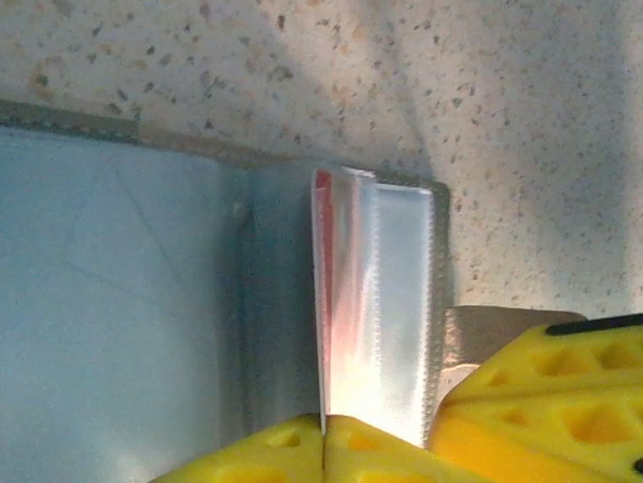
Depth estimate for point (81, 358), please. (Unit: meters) 0.086 m
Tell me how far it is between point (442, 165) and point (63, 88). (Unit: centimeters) 11.3 cm
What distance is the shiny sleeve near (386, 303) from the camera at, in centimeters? 13.7 cm
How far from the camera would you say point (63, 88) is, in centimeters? 9.0 cm
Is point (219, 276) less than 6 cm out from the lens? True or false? False
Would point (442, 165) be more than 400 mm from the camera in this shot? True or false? False
